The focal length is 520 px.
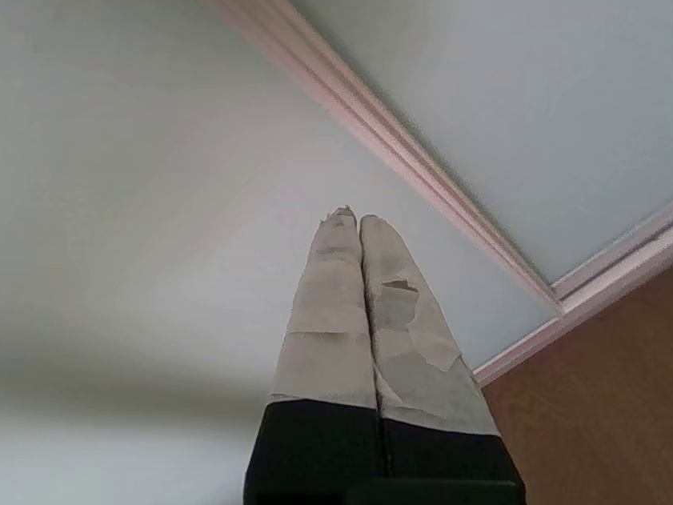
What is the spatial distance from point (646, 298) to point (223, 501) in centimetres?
75.2

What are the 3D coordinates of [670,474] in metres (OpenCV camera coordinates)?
(0.490, 0.328, 0.772)

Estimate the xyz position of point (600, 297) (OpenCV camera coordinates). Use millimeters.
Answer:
(413, 70, 826)

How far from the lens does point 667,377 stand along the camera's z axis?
81.1cm

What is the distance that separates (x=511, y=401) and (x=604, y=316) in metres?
0.21

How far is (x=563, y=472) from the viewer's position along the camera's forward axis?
833 mm

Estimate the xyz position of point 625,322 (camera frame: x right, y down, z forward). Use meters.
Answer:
(0.470, 0.115, 0.858)

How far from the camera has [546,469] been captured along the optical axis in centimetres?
84.6

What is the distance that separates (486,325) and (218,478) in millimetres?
430

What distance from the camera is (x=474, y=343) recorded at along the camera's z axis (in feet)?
2.46

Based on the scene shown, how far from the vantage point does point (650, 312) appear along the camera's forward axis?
0.85 metres

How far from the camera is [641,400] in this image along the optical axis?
2.679 feet

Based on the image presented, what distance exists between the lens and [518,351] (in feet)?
2.81

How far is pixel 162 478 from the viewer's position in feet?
2.05

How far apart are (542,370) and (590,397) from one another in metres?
0.08

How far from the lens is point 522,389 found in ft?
2.95
